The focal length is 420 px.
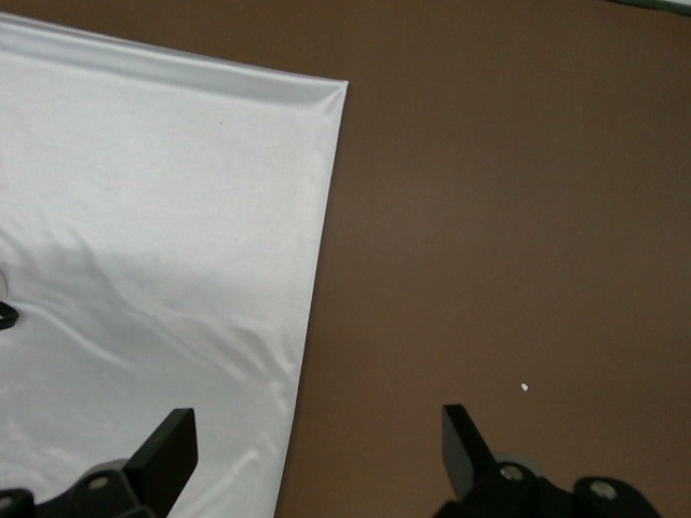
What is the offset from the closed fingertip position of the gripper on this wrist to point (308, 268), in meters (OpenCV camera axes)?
(-0.040, -0.050, 0.375)

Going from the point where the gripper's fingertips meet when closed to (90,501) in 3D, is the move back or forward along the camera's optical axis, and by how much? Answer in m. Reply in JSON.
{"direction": "back", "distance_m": 0.067}

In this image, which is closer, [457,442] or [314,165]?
[457,442]

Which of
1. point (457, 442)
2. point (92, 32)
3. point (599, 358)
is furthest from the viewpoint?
point (599, 358)

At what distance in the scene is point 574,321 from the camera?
1.845ft

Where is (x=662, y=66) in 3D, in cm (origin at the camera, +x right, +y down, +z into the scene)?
(42.0, -26.0, 55.4)

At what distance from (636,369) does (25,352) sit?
808mm

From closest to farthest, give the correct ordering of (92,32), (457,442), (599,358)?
(457,442) < (92,32) < (599,358)

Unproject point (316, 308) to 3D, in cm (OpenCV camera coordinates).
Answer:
(-4.1, 6.2, 54.4)

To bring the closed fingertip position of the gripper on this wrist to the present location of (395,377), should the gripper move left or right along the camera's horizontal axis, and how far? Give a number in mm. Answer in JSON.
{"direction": "right", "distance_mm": 74}

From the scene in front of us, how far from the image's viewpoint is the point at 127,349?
20.92 inches

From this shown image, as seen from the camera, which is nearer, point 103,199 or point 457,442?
point 457,442

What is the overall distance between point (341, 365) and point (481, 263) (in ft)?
0.746

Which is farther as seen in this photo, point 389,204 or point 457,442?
point 389,204

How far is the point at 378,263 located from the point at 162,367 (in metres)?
0.309

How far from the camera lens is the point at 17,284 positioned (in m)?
0.520

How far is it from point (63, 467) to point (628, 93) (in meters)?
0.891

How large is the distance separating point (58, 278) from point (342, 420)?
0.406m

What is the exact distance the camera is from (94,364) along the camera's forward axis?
53.0 cm

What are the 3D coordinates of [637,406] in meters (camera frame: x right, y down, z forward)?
(0.400, 0.201, 0.572)

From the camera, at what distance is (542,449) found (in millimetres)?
567

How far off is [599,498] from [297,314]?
46.4cm

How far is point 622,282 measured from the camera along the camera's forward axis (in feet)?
1.849

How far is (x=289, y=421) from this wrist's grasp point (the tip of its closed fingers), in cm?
41.5

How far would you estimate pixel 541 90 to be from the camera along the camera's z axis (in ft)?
1.797

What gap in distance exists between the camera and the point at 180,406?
0.538 meters

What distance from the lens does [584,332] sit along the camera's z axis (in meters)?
0.564
